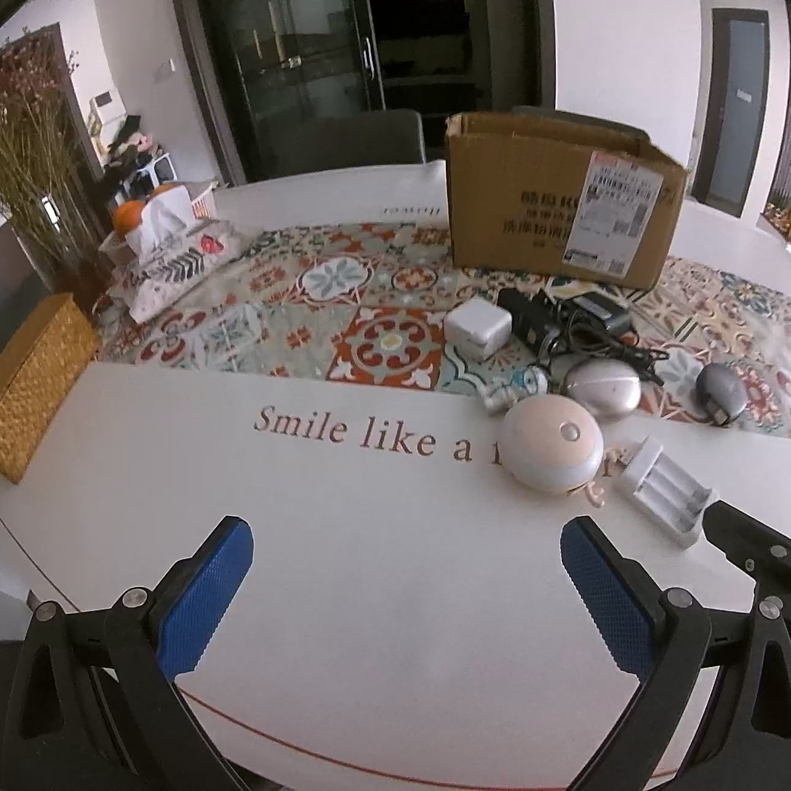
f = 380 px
> If someone who confuses left with right were asked to point at the object on the right here, which would they point at, the white charger cube seen at x=478, y=332 or the patterned pouch?
The patterned pouch.
> Would a student be correct in claiming the camera is closer to the white battery charger than to the patterned pouch?
Yes.
> If the robot was trying to centre the open cardboard box seen at x=563, y=195, did its aim overshoot to the right?
No.
> If someone at the camera is told to take the rightmost of the two, which do they pick, the white battery charger or the white charger cube seen at x=478, y=332?
The white battery charger.
> Rotating the image by a half turn, which half holds the white battery charger, left or right?
Left.
